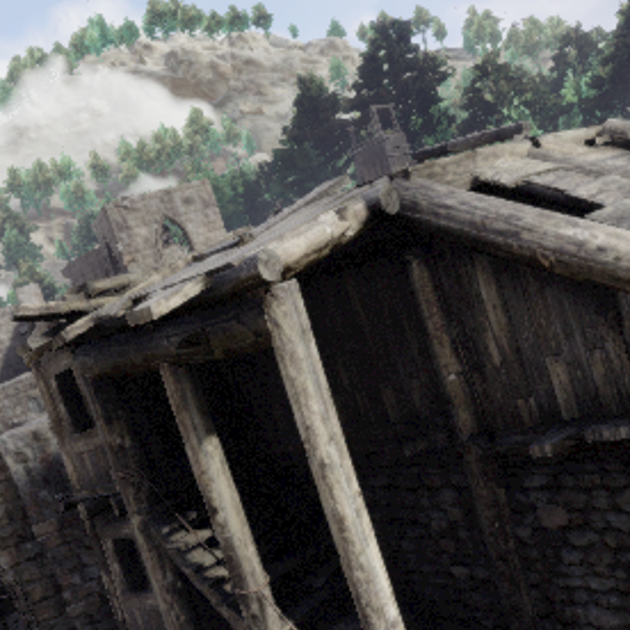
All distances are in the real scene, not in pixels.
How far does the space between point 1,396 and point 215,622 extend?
26.7 metres

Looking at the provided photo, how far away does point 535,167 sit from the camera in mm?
9585

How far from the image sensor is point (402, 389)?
9297 millimetres

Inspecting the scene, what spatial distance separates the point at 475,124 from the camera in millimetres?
72374

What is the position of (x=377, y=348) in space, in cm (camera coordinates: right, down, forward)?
(81, 48, 944)

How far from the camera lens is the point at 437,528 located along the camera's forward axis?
9299 millimetres

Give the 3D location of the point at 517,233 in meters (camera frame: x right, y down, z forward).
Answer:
(2.03, -0.76, 7.57)

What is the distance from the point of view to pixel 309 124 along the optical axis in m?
71.4

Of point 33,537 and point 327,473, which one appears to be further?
point 33,537

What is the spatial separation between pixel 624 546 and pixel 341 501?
10.2 feet

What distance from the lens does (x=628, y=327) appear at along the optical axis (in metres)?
6.94

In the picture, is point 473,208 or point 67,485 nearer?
point 473,208

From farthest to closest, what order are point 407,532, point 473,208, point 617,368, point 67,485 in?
point 67,485, point 407,532, point 473,208, point 617,368

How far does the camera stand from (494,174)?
9199 millimetres

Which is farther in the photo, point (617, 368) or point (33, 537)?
point (33, 537)

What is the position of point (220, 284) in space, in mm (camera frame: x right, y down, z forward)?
(-940, -253, 7444)

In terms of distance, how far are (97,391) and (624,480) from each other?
7134mm

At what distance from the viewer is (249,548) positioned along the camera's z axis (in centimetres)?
900

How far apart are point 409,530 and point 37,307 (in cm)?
563

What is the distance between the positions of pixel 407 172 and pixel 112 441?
18.5ft

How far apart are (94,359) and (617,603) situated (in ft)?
24.0

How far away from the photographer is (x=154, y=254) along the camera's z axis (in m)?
41.3

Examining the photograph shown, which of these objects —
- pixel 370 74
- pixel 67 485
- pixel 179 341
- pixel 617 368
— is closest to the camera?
pixel 617 368
